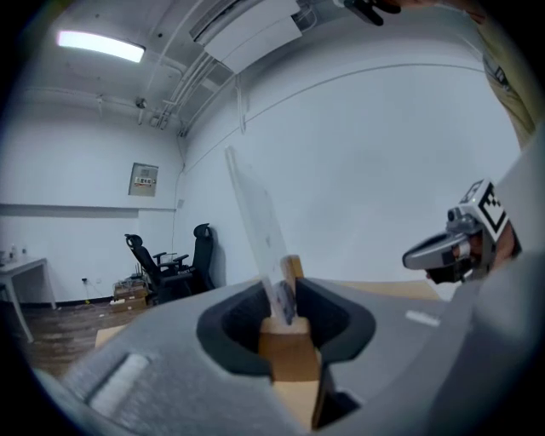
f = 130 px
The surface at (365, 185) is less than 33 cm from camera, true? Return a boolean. False
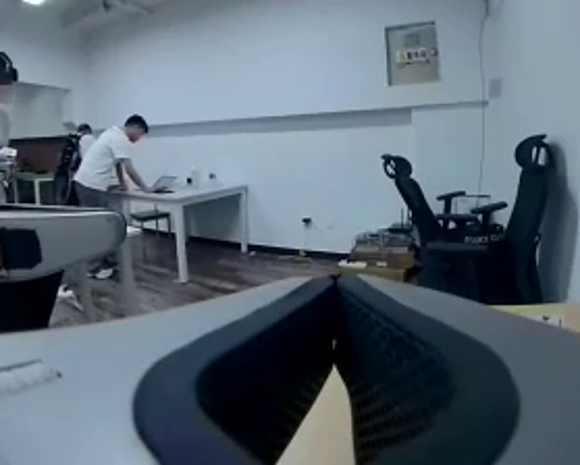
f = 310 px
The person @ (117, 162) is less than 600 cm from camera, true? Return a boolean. True
